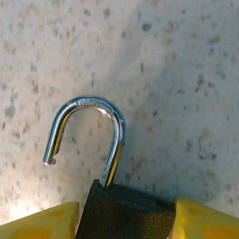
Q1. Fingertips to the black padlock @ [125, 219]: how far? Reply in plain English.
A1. The gap is 1.0 centimetres.

